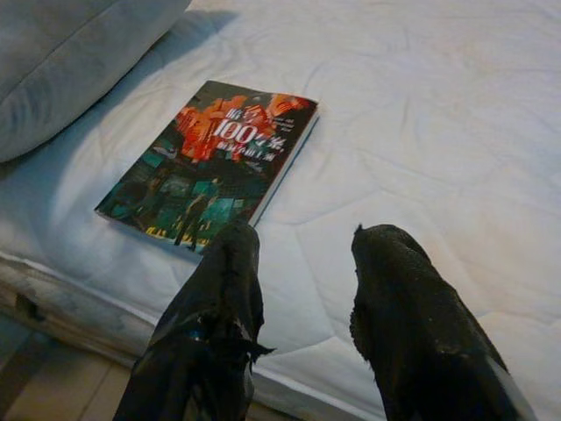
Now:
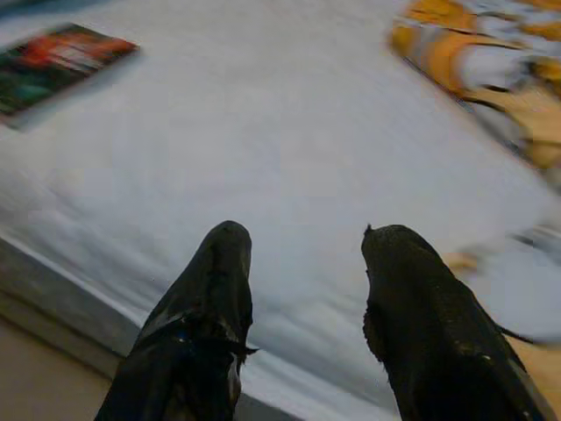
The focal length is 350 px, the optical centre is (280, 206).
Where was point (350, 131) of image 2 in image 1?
out of view
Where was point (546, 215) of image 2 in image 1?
out of view
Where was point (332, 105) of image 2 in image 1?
out of view
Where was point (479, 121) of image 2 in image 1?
out of view
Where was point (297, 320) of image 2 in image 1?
out of view
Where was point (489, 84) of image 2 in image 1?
out of view
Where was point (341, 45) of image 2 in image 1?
[511, 23]
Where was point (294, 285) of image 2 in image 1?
out of view
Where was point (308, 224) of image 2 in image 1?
out of view
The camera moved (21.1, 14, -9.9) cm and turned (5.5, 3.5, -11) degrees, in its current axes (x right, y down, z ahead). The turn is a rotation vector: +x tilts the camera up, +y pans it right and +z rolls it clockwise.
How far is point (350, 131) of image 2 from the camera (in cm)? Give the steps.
In image 1: out of view, so can't triangulate
Depth: about 42.7 cm
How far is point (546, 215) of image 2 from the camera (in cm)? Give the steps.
In image 1: out of view, so can't triangulate
Depth: about 33.7 cm
